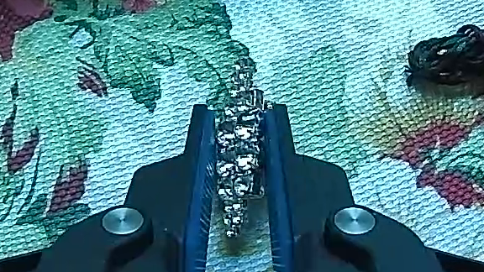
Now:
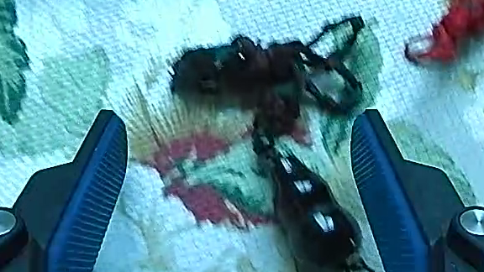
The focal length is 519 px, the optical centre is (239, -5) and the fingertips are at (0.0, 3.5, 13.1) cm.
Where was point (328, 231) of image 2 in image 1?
out of view
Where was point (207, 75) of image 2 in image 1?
[446, 66]
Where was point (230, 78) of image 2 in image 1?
[464, 66]
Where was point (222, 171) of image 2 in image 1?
[465, 156]
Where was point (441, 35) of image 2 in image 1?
out of view
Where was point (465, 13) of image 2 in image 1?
out of view
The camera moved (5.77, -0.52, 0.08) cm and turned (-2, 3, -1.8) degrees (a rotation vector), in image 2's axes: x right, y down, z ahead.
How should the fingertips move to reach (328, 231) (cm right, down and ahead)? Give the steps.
Match in image 1: out of view, so can't triangulate
Estimated depth ≈ 11.1 cm
Right of the camera ≈ 2.1 cm
Down from the camera ≈ 5.5 cm
Offset = (right, down, depth) − fingertips = (2.1, 5.5, 11.1) − (0.0, 3.5, 13.1) = (2.1, 2.0, -2.0) cm
Would closing now pinch that exact spot? maybe
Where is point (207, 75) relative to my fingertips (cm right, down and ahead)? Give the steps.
Match in image 1: (446, 66)
Lens distortion: significant, but it mostly cancels in the depth
With the camera's turn undone = (446, 66) rotated by (2, -3, 1.8) degrees = (412, 52)
Disparity in x = 412 − 207 = 205 px
Pixels from centre = 412 − 239 = 173 px
Depth = (focal length × move right − pixels from centre × move ahead) ÷ disparity = (519 × 5.77 − 173 × 0.08) ÷ 205 = (2994.63 − 13.84) ÷ 205 = 2980.79 ÷ 205 = 14.5 cm
Right of the camera = (x − centre x) × depth ÷ focal length = (207 − 239) × 14.5 ÷ 519 = -0.9 cm
Down from the camera = (y − centre y) × depth ÷ focal length = (75 − (-5)) × 14.5 ÷ 519 = 2.2 cm
Offset = (right, down, depth) − fingertips = (-0.9, 2.2, 14.5) − (0.0, 3.5, 13.1) = (-0.9, -1.3, 1.4) cm
Would closing now pinch that exact spot? no
